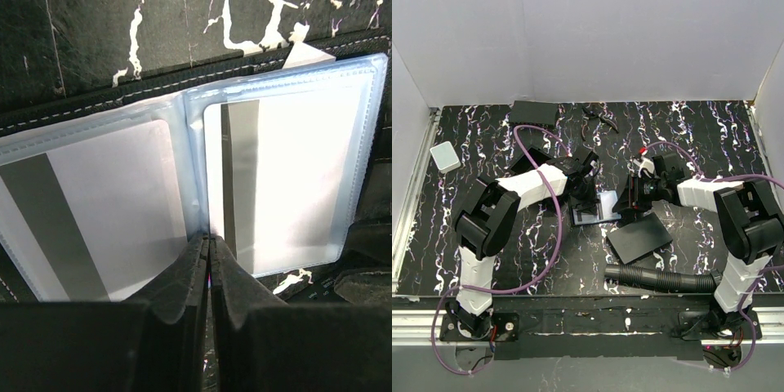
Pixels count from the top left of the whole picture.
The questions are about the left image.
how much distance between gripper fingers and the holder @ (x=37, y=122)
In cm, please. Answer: 7.9 centimeters
